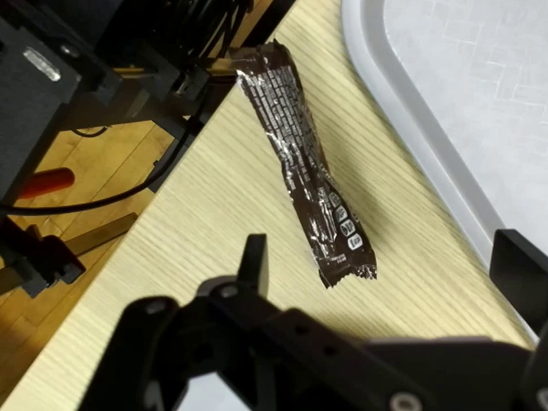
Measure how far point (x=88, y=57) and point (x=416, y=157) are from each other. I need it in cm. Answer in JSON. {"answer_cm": 16.5}
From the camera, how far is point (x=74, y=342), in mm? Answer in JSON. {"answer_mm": 308}
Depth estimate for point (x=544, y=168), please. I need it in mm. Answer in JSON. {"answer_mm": 209}
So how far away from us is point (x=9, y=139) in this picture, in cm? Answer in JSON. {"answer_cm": 25.1}
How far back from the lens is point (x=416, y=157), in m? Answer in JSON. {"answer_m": 0.207}
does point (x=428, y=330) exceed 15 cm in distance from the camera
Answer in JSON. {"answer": true}
